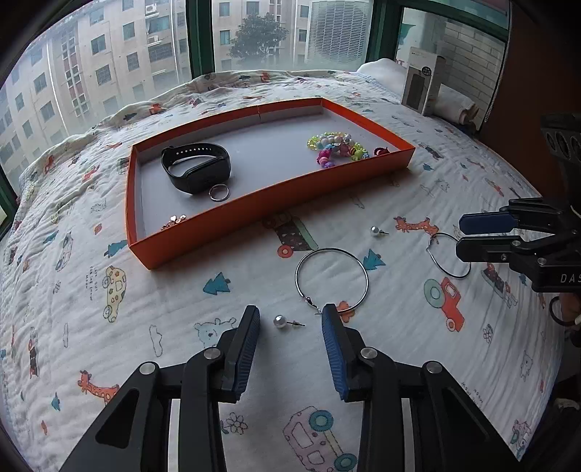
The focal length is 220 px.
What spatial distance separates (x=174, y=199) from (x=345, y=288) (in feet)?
0.563

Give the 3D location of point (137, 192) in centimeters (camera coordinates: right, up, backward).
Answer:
(-15.7, 6.1, -18.3)

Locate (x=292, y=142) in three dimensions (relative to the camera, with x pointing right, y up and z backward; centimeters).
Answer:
(0.2, 13.7, -25.3)

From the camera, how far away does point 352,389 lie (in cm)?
6.3

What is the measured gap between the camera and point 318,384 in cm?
10.7

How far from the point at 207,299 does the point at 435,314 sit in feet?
0.516

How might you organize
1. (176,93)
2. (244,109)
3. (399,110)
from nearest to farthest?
(244,109) → (176,93) → (399,110)

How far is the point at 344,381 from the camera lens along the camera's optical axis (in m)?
0.068

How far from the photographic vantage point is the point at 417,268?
6.02 inches

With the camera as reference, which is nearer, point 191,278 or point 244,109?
point 191,278

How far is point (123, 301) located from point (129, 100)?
0.487m

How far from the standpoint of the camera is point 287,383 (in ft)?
0.352

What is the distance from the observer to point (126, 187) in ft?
0.517

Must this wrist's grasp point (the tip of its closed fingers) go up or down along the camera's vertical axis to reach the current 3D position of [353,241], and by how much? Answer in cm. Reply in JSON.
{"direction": "up", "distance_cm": 4.3}

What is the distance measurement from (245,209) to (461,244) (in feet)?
0.525

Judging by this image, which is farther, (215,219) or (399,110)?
(399,110)

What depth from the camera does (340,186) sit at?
7.74 inches

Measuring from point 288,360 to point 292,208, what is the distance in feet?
0.393

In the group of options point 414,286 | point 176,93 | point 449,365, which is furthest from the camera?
point 176,93

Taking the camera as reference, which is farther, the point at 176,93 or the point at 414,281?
the point at 176,93

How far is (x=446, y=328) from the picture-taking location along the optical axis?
12.4 centimetres

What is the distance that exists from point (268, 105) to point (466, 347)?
364 millimetres

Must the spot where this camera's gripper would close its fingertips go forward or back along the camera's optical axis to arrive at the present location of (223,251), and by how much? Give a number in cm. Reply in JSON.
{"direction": "forward", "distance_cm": 2.7}

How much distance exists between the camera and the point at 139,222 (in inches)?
6.36

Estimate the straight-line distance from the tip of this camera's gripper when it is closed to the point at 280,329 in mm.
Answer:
13

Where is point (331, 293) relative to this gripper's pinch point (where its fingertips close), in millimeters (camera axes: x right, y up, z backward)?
(26, 9, -10)

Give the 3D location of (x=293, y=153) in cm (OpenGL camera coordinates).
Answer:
(0.3, 11.2, -23.6)
